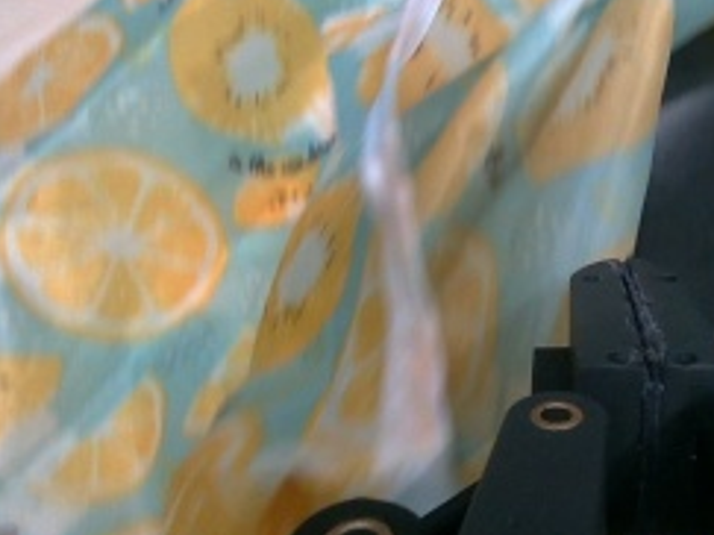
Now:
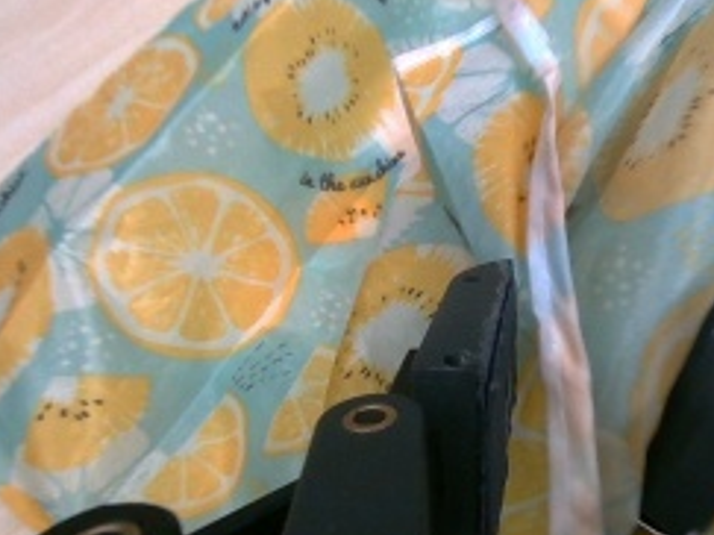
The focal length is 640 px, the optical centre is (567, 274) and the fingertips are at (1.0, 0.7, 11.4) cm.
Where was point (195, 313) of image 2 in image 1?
[114, 294]
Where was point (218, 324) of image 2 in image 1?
[139, 306]
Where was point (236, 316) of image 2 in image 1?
[158, 298]
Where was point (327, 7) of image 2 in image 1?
out of view
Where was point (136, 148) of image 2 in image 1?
[52, 123]
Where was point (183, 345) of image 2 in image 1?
[100, 326]
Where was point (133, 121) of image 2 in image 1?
[51, 98]
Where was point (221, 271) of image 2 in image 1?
[143, 252]
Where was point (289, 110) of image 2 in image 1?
[216, 91]
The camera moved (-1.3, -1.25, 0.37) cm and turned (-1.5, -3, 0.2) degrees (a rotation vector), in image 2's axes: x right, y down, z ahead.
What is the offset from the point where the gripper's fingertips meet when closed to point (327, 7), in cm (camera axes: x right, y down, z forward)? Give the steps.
Match in image 1: out of view, so can't triangulate
Estimated depth ≈ 18.8 cm
Right of the camera = (x - centre x) * depth / focal length = (327 - 567) * 18.8 / 640 = -7.0 cm
Down from the camera = (y - centre y) * depth / focal length = (7 - 274) * 18.8 / 640 = -7.8 cm
From the fingertips = (right, down, depth) - fingertips = (-7.0, -7.8, 18.8) - (1.0, 0.7, 11.4) = (-8.0, -8.5, 7.4) cm
If I closed now, would that point be between the fingertips? no
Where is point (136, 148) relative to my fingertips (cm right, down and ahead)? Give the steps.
Match in image 1: (52, 123)
Lens distortion: small
Without the rotation = (52, 123) rotated by (1.5, 3, -0.2) degrees = (101, 113)
Disparity in x = 101 - 136 = -35 px
Pixels from centre = 101 - 567 = -466 px
Depth = (focal length * move right - pixels from centre * move ahead) / disparity = (640 * (-1.3) - (-466) * 0.37) / (-35) = (-832 - (-172.42)) / (-35) = -659.58 / (-35) = 18.8 cm
Right of the camera ≈ -12.8 cm
Down from the camera ≈ -3.8 cm
From the fingertips = (right, down, depth) - fingertips = (-12.8, -3.8, 18.8) - (1.0, 0.7, 11.4) = (-13.8, -4.5, 7.4) cm
If I closed now, would that point be between the fingertips? no
